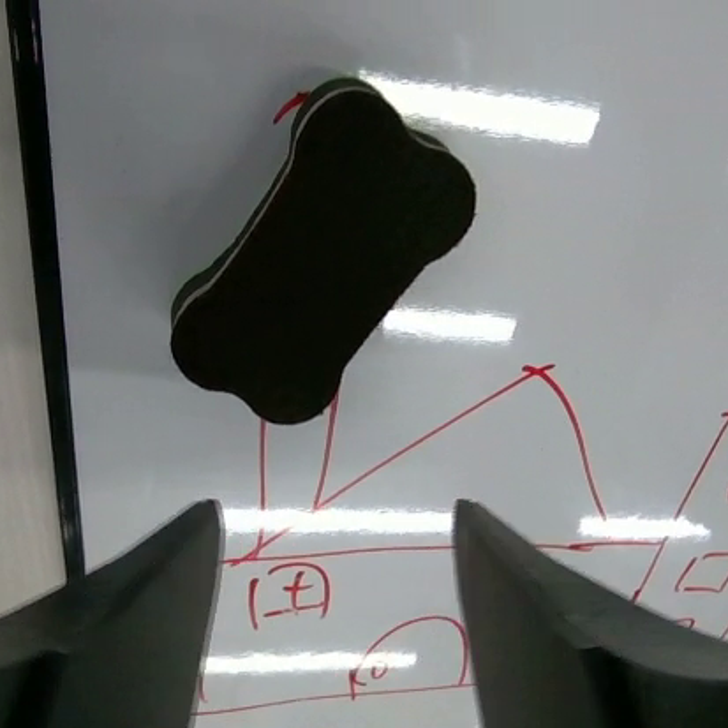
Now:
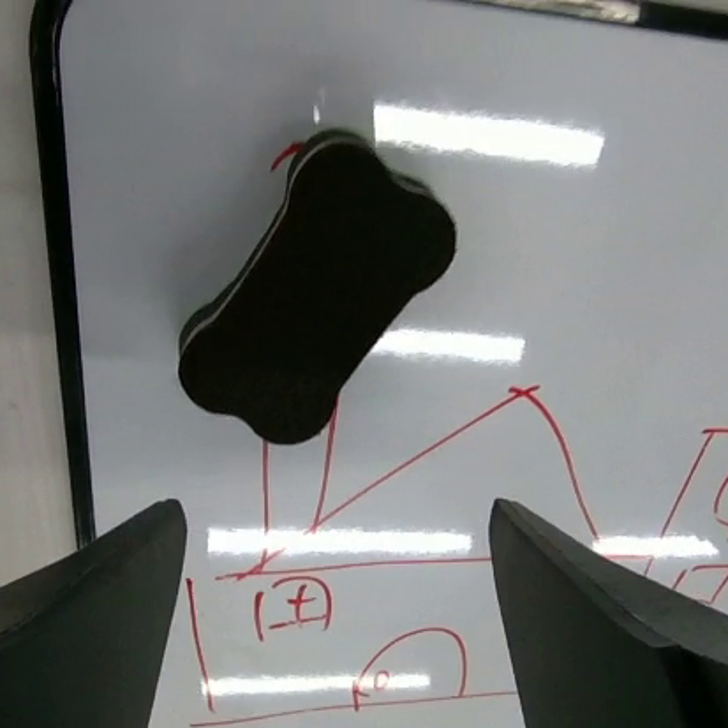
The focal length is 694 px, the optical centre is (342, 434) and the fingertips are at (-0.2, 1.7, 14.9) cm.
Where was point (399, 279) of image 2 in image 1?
[410, 245]
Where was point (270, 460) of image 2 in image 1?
[268, 441]
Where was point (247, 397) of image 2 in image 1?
[245, 373]
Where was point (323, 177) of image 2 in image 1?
[331, 130]
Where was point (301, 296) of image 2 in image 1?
[307, 261]
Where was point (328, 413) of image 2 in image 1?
[331, 391]
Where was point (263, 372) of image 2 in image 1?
[264, 344]
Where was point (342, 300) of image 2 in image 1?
[351, 266]
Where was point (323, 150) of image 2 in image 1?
[333, 99]
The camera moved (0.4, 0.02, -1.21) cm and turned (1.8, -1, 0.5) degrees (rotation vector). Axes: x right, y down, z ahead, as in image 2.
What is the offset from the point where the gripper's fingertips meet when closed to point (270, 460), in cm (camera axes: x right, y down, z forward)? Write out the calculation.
In image 1: (268, 441)
Lens distortion: small
Corrected for the turn = (268, 441) rotated by (-1.8, 1, -0.5) degrees = (280, 463)
Disparity in x = 280 - 270 = 10 px
Pixels from centre = 280 - 342 = -62 px
Depth = (focal length * move right - pixels from centre * move ahead) / disparity = (694 * 0.4 - (-62) * (-1.21)) / 10 = (277.6 - 75.02) / 10 = 202.58 / 10 = 20.3 cm
Right of the camera = (x - centre x) * depth / focal length = (270 - 342) * 20.3 / 694 = -2.1 cm
Down from the camera = (y - centre y) * depth / focal length = (460 - 434) * 20.3 / 694 = 0.8 cm
From the fingertips = (right, down, depth) - fingertips = (-2.1, 0.8, 20.3) - (-0.2, 1.7, 14.9) = (-1.9, -0.9, 5.4) cm
Between the fingers? no
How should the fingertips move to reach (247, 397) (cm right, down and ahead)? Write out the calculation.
In image 1: (245, 373)
Lens distortion: small
Corrected for the turn = (245, 373) rotated by (-1.8, 1, -0.5) degrees = (257, 396)
Disparity in x = 257 - 247 = 10 px
Pixels from centre = 257 - 342 = -85 px
Depth = (focal length * move right - pixels from centre * move ahead) / disparity = (694 * 0.4 - (-85) * (-1.21)) / 10 = (277.6 - 102.85) / 10 = 174.75 / 10 = 17.5 cm
Right of the camera = (x - centre x) * depth / focal length = (247 - 342) * 17.5 / 694 = -2.4 cm
Down from the camera = (y - centre y) * depth / focal length = (397 - 434) * 17.5 / 694 = -0.9 cm
From the fingertips = (right, down, depth) - fingertips = (-2.4, -0.9, 17.5) - (-0.2, 1.7, 14.9) = (-2.2, -2.6, 2.6) cm
Between the fingers? no
